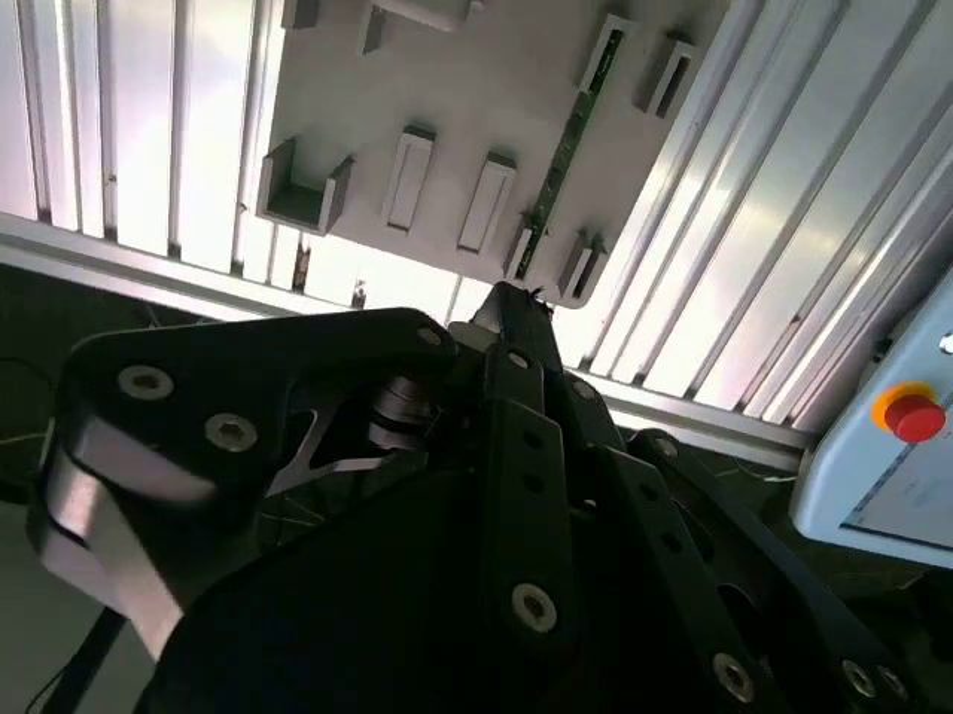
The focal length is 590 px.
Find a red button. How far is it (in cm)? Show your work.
Pixel: (915, 417)
Endpoints: (897, 400), (932, 435)
Apparent size = sqrt((932 - 897)**2 + (435 - 400)**2) = 49 px
Physical size ~ 2.9 cm
Distance = focal length * physical size / apparent size = 590 * 2.9 / 49 = 34.9 cm
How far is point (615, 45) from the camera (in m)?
0.28
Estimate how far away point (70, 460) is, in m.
0.07
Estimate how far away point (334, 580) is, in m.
0.07
